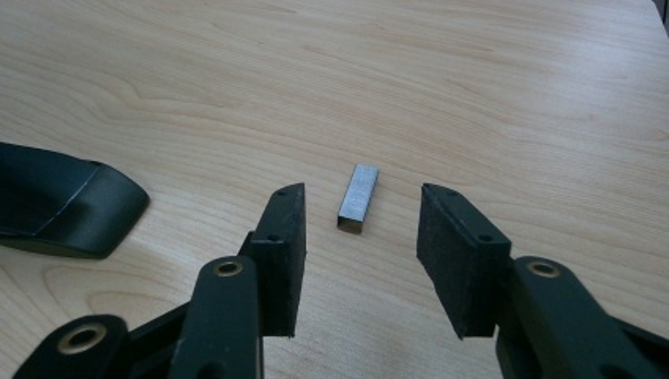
Input: Distance from the surface at (586, 133) to the staples seen at (358, 196)? Answer in cm. Roughly is fine.
Output: 16 centimetres.
Input: How far apart, point to point, are the surface at (93, 307) and the surface at (191, 280)? Answer in cm. Roughly is fine.
Output: 4 centimetres.
Input: Work out how far the staples seen at (358, 196) is from the camera's viewpoint. Answer in cm. Roughly is fine.
Output: 17 centimetres.
Input: Tell me the distance from the viewpoint to the surface at (586, 133). Answer in cm. Roughly is fine.
Output: 21 centimetres.
Input: Next: the surface at (191, 280) or the surface at (76, 122), which is closer to the camera?
Output: The surface at (191, 280).
Input: Estimate how far from the lens the surface at (565, 114) is. Answer in cm. Roughly is fine.
Output: 23 centimetres.
Input: Please compute the straight-line distance between the surface at (411, 19) and the surface at (611, 123). Answer in cm. Roughly is fine.
Output: 18 centimetres.
